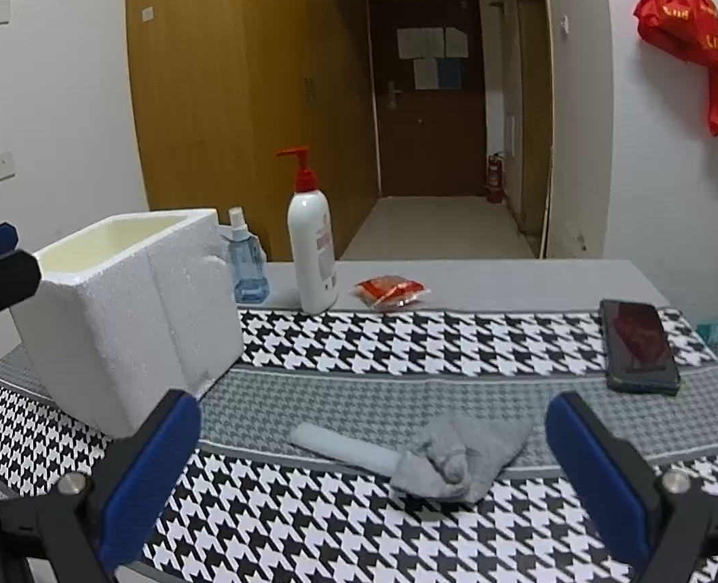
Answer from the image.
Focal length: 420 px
1. How much distance separates the camera from the surface at <702, 294> (meters)? Answer in a sentence.
The surface at <702, 294> has a depth from the camera of 1.222 m.
2. For the surface at <515, 234> and the surface at <80, 395>, which is farther from the camera? Answer in a sentence.
In this photo, of the surface at <515, 234> and the surface at <80, 395>, the more distant one is the surface at <515, 234>.
3. If you stretched a string from the surface at <41, 364> straight to the surface at <246, 562>, how long would it be (meters)? Answer in a sentence.
In the real scene, the surface at <41, 364> and the surface at <246, 562> are separated by 0.277 m, point to point.
4. What is the direct line distance between the surface at <102, 423> and the surface at <515, 234> (meters)? Answer in a sentence.
The distance from the surface at <102, 423> to the surface at <515, 234> is 2.936 m.
5. Tell me the distance from the viewpoint to the surface at <108, 228>. I need it in meters. Answer in a sentence.
The scene depth at the surface at <108, 228> is 0.413 m.
6. How far away does the surface at <102, 423> sit from the point where this was shot (meters)? Answer in a sentence.
The range from the camera to the surface at <102, 423> is 0.312 m.
